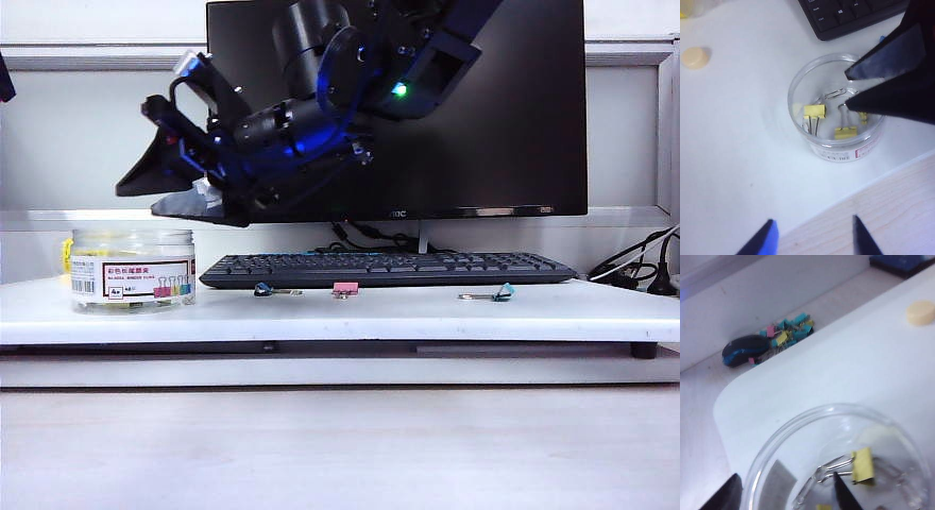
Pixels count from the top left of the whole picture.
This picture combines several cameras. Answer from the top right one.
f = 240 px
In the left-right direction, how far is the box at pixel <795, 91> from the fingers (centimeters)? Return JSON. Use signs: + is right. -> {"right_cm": -3.6}
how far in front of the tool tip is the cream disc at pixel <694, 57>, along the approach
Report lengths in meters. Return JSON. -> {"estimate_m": 0.274}
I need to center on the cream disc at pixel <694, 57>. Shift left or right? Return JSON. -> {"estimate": "left"}
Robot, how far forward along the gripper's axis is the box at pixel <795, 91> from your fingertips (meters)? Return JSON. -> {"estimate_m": 0.167}
